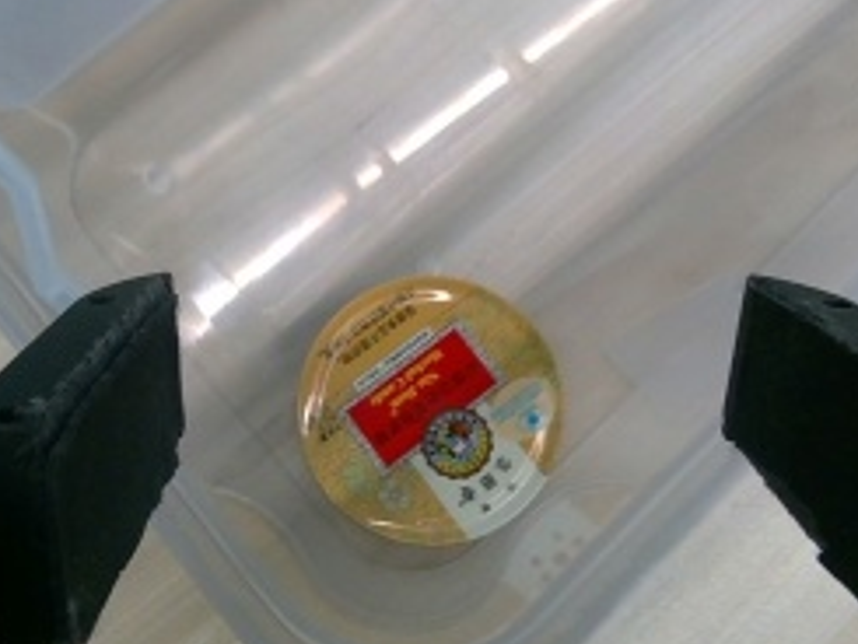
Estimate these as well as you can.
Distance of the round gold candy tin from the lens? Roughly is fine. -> Looks like 0.20 meters.
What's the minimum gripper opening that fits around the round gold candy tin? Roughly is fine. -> About 0.07 meters.
